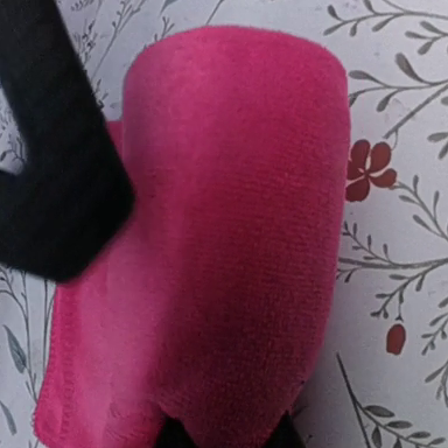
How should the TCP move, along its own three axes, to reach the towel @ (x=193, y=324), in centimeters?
0.7 centimetres left, 3.8 centimetres up, 0.7 centimetres back
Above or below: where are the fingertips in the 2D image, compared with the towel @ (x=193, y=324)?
below
